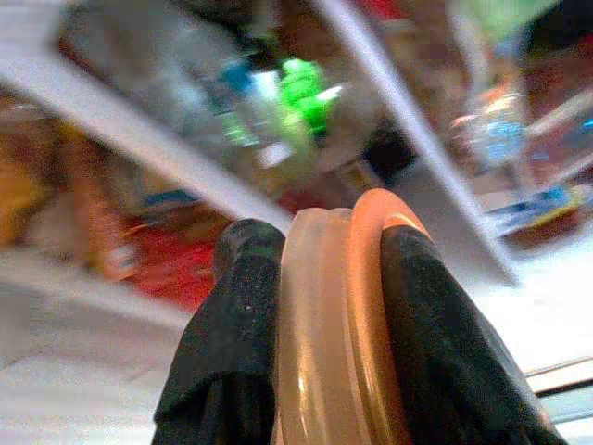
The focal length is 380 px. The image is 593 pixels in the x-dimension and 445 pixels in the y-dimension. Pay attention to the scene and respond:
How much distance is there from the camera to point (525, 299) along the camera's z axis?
0.51m

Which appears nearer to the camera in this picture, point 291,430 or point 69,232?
point 291,430

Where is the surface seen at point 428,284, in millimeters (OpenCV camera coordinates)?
(23, 11, 67)

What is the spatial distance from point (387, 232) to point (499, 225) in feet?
1.22

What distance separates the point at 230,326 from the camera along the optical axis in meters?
0.06

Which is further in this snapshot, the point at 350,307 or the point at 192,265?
the point at 192,265

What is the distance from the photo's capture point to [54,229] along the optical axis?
1.034ft

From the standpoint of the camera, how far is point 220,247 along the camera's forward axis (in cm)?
10.3

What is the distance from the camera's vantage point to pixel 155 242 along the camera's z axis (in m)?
0.37

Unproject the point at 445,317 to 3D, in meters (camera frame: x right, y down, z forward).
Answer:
(0.023, 0.016, 0.061)

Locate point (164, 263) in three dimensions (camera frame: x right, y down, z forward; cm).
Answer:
(-13.7, 4.5, 37.9)

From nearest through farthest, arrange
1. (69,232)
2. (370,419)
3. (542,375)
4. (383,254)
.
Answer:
(370,419), (383,254), (69,232), (542,375)

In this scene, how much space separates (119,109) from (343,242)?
0.16m

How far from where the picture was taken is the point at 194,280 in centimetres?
39.6

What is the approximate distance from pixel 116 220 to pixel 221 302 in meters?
0.32

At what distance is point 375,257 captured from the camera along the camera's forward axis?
82 millimetres

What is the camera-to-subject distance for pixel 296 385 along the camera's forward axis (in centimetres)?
6.6

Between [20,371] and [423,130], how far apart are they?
1.762ft

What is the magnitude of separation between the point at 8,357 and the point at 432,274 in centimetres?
52.9

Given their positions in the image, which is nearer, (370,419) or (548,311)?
(370,419)

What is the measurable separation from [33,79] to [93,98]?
0.03 metres

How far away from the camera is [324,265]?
3.10 inches

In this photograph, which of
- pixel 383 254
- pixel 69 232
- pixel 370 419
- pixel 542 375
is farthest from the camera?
pixel 542 375
